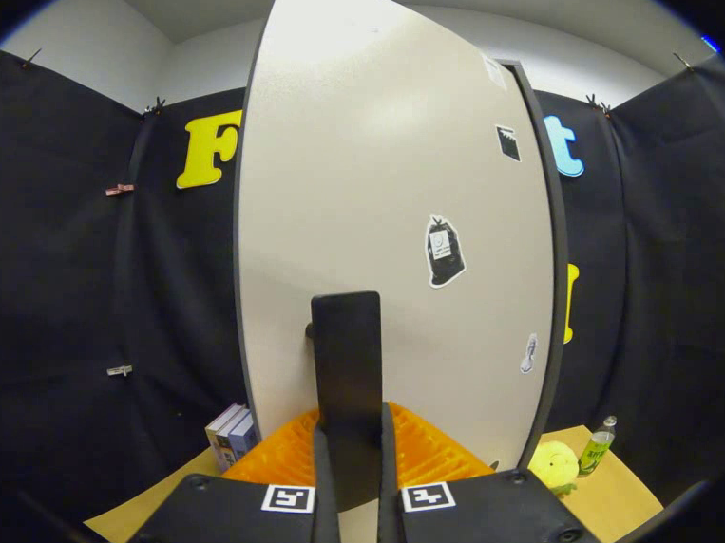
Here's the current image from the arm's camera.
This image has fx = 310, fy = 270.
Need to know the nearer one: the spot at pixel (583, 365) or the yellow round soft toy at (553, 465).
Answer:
The yellow round soft toy at (553, 465).
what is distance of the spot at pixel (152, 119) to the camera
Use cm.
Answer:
86.3 cm.
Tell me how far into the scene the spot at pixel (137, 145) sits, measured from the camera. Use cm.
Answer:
84.9 cm.
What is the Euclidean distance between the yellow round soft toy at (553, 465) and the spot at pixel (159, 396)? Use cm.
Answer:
115.5 cm.
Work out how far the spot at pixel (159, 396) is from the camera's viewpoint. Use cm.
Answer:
77.3 cm.
